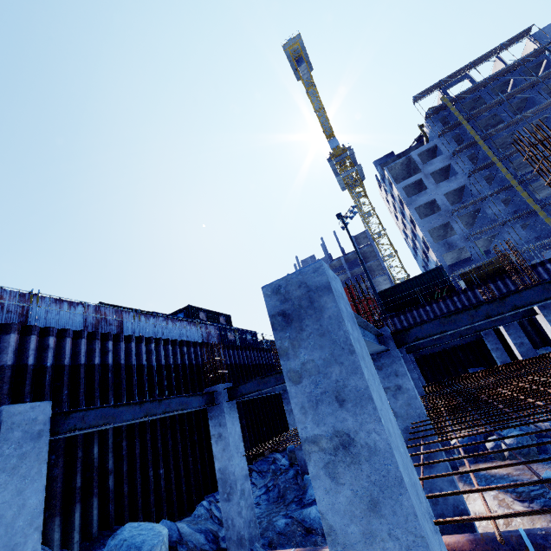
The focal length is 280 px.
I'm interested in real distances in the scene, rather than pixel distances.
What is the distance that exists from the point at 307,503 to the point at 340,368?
33.6ft

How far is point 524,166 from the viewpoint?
38697 mm

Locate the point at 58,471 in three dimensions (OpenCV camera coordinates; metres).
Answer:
(-6.14, 5.57, 7.84)

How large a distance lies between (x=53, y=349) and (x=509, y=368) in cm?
1627

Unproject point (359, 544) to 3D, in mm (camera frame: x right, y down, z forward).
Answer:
(514, 1655, 1709)

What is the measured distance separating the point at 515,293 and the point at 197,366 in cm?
1333

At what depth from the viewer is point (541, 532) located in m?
4.06

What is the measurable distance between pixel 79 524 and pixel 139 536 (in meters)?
3.61

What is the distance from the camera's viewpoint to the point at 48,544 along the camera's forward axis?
7.15 metres

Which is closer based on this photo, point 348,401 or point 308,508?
point 348,401

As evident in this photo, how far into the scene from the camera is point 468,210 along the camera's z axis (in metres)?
36.7

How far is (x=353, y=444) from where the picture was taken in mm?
1867

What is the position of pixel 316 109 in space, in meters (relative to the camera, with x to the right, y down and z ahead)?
(8.54, -34.31, 57.39)

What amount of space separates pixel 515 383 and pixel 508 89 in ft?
176

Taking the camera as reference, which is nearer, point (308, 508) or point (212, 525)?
point (212, 525)

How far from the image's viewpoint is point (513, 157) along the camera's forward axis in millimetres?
35997

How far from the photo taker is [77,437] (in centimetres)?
859

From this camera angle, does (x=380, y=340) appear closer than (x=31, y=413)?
No

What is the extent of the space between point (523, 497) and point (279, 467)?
28.9 feet

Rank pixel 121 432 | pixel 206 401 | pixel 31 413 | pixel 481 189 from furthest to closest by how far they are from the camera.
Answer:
1. pixel 481 189
2. pixel 121 432
3. pixel 206 401
4. pixel 31 413

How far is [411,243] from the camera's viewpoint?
51594 mm

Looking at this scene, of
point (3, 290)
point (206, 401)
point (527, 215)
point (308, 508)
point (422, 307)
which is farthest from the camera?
point (527, 215)

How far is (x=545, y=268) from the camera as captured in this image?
19.3 m
